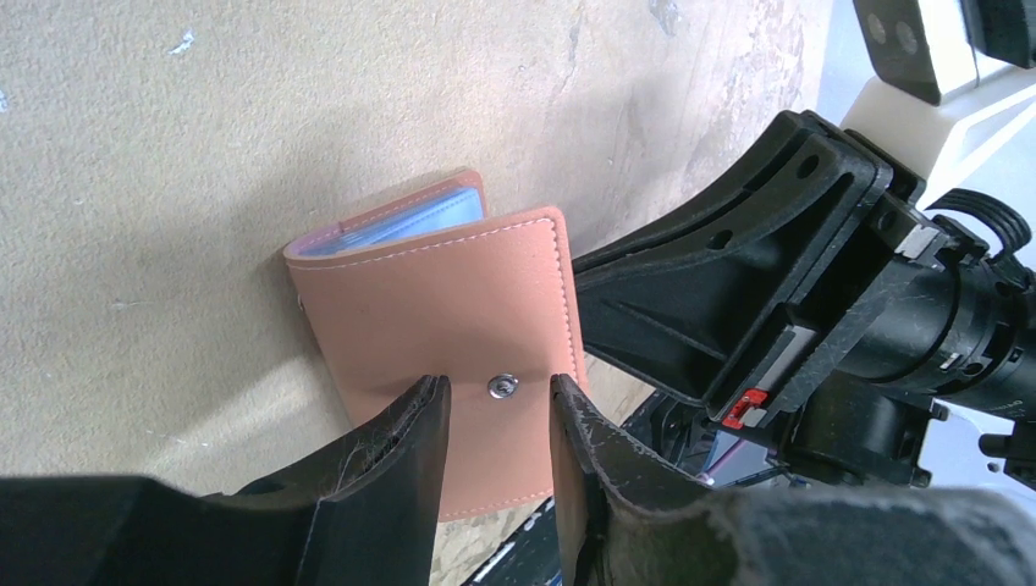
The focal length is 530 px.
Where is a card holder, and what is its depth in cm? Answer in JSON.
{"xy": [436, 289], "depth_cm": 13.9}
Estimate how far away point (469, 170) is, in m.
0.192
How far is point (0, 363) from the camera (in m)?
0.106
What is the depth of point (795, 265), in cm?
16.2
